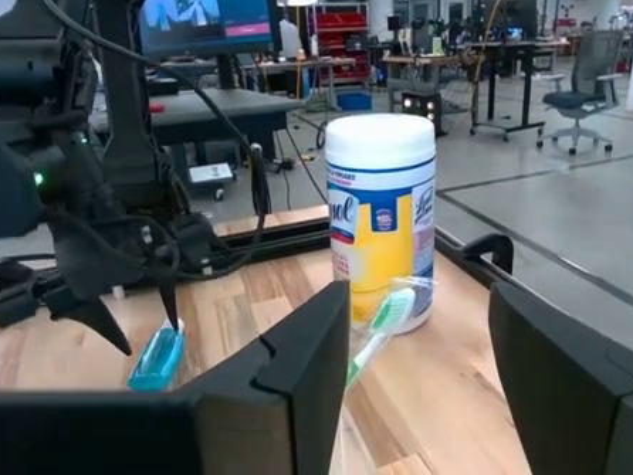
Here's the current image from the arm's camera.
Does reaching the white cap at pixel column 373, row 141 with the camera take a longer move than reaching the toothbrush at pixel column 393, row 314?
yes
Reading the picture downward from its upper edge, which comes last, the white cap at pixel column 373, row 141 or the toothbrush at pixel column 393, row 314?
the toothbrush
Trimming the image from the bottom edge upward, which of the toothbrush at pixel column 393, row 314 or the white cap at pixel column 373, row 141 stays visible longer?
the white cap
